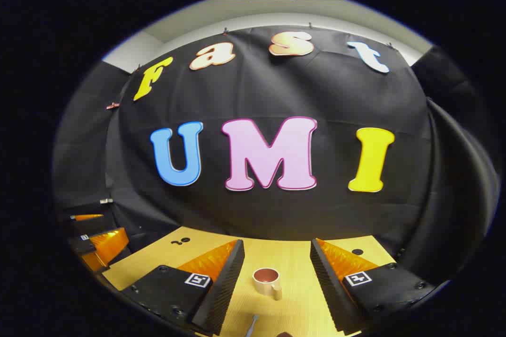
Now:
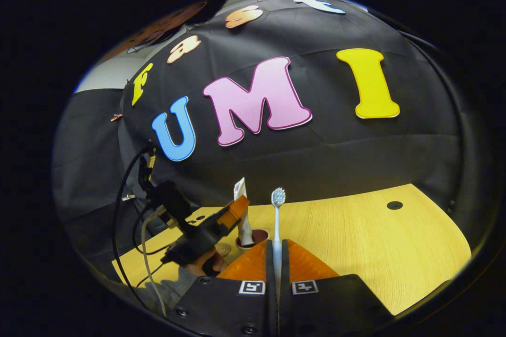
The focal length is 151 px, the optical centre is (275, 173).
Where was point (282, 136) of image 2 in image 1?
[285, 193]
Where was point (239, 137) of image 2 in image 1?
[247, 186]
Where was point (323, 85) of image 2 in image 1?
[333, 158]
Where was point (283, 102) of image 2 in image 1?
[297, 167]
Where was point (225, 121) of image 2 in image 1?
[238, 168]
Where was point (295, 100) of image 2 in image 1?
[307, 168]
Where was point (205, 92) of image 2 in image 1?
[224, 128]
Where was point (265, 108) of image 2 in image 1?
[279, 168]
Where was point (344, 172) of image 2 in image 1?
[323, 225]
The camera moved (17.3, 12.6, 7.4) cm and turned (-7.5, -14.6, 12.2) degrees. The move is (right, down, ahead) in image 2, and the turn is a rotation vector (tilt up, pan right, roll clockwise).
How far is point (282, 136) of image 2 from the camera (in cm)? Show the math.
Same point in image 1: (285, 193)
Lens distortion: too large to triangulate
Depth ≈ 49.2 cm
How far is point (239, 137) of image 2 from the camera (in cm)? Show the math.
Same point in image 1: (247, 186)
Lens distortion: too large to triangulate
Depth ≈ 52.2 cm
